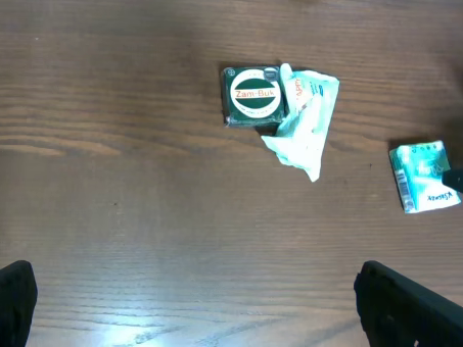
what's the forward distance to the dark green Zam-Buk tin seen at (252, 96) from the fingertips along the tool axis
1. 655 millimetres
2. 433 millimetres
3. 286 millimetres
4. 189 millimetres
3.
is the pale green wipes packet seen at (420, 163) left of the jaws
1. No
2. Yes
1.
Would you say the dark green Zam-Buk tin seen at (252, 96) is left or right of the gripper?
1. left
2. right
2.
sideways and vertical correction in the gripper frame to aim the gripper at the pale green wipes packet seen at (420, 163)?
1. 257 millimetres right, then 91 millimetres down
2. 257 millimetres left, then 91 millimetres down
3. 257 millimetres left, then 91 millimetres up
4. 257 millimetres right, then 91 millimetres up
1.
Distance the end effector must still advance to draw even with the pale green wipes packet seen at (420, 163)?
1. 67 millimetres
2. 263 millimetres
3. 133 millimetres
2.
